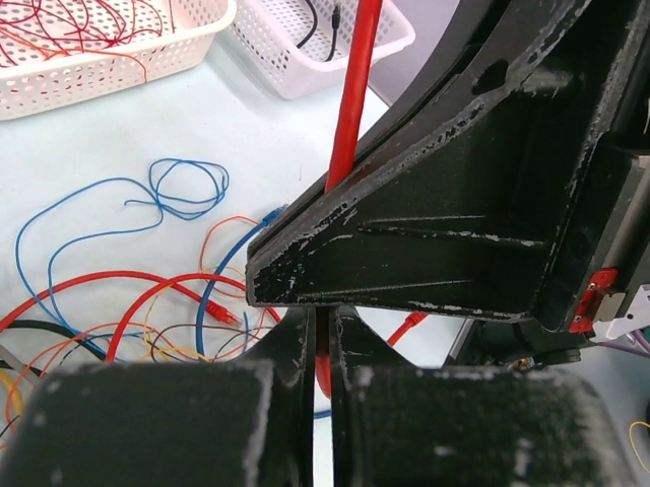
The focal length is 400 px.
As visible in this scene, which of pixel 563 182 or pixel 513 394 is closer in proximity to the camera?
pixel 513 394

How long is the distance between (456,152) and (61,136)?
44.7 cm

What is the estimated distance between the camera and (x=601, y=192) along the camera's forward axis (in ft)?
0.310

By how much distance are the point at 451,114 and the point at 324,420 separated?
8.3 centimetres

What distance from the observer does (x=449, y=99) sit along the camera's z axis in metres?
0.095

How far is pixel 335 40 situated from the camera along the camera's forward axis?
666mm

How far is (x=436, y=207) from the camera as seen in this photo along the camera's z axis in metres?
0.110

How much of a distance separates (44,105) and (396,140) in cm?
43.8

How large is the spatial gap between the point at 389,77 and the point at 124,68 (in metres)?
0.463

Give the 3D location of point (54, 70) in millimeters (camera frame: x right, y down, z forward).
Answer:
(-243, -156, 348)

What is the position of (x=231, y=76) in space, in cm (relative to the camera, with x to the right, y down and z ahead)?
(-13.6, -23.7, 55.1)

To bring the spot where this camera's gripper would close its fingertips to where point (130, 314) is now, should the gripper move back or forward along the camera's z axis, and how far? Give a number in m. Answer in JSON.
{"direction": "forward", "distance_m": 0.172}

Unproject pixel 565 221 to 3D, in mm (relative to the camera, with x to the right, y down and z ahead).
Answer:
(61, -6, 102)

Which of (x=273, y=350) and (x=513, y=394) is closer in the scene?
(x=513, y=394)

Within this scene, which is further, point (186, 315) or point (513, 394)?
point (186, 315)

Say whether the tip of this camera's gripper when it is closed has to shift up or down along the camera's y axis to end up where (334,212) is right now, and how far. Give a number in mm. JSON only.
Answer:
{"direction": "up", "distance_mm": 27}

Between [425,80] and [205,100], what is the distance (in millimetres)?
463

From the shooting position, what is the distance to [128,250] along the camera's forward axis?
393 millimetres

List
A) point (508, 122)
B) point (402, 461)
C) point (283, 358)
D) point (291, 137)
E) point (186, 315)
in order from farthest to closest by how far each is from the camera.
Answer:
point (291, 137) > point (186, 315) > point (508, 122) > point (283, 358) > point (402, 461)

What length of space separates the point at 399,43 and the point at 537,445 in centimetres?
64.3

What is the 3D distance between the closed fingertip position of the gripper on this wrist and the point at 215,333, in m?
0.276

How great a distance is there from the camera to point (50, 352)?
0.327 meters

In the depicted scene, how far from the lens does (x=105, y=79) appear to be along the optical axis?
0.416m

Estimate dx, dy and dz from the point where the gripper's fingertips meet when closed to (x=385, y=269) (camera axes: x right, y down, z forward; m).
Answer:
(0.018, -0.011, -0.033)

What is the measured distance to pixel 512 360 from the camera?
490 millimetres

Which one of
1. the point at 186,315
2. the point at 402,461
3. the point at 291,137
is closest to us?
the point at 402,461

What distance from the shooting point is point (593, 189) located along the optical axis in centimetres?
9.6
